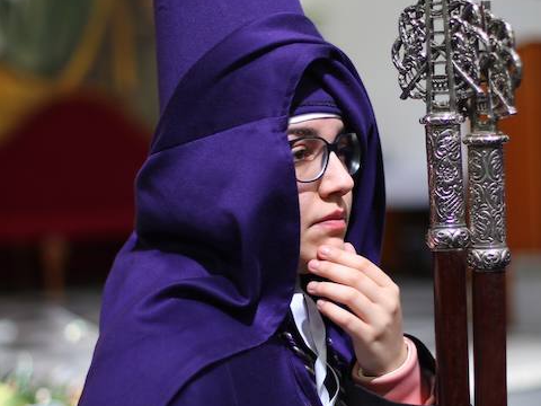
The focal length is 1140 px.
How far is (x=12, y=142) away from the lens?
9.18 m

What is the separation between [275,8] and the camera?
1.71m

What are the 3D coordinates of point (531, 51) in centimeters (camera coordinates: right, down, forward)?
(151, -88, 657)

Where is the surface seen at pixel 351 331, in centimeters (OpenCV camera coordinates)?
(11, 18, 156)

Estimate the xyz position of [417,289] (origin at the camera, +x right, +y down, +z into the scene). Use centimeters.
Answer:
(104, 61, 803)

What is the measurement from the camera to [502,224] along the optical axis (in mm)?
1522

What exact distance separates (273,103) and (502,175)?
32cm

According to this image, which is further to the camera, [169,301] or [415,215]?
[415,215]

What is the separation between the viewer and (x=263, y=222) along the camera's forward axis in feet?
4.93

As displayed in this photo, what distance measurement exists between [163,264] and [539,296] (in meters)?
4.85

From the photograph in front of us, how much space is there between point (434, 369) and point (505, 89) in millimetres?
471

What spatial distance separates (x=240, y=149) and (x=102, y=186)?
8.06 m

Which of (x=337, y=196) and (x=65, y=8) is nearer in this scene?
(x=337, y=196)

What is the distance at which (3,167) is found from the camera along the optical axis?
9116 millimetres

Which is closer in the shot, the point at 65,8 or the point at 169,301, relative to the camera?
the point at 169,301

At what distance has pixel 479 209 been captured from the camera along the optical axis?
152 cm

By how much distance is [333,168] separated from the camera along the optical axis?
5.34 ft

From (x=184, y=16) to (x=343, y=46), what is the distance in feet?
25.9

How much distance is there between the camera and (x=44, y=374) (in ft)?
13.4

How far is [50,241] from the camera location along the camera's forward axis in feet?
27.3

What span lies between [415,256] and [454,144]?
288 inches
